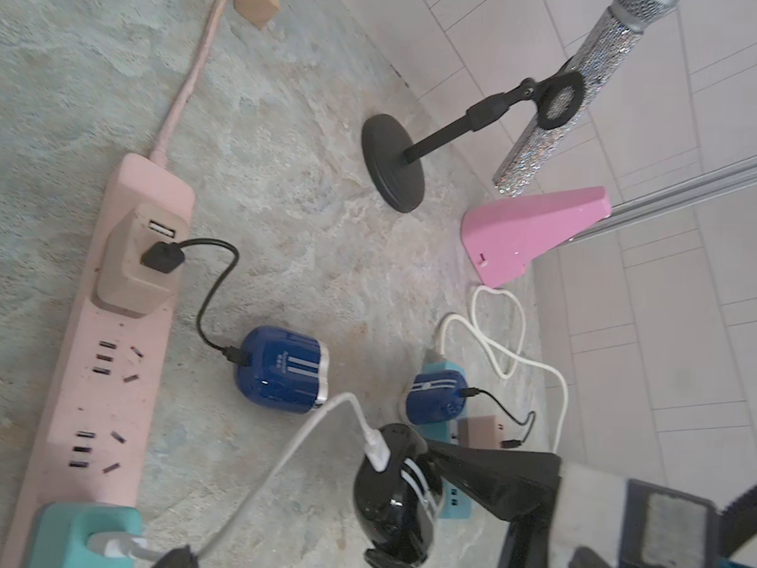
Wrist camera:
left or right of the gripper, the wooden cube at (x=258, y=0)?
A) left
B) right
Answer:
A) left
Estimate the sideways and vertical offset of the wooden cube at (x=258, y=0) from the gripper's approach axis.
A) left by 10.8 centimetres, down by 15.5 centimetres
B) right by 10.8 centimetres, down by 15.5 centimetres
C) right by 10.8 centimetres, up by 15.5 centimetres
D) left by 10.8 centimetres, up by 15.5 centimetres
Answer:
D) left by 10.8 centimetres, up by 15.5 centimetres
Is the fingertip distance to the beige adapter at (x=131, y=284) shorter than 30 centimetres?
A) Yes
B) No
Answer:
A) Yes
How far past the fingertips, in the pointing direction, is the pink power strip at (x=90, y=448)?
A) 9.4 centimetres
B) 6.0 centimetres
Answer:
A) 9.4 centimetres
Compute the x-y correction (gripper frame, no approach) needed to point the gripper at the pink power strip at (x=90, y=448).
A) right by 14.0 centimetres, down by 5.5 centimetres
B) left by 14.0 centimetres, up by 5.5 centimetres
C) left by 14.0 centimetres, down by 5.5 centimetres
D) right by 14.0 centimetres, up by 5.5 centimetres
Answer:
C) left by 14.0 centimetres, down by 5.5 centimetres
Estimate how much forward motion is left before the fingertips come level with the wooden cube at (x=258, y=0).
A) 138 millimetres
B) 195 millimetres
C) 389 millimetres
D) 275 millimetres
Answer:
C) 389 millimetres
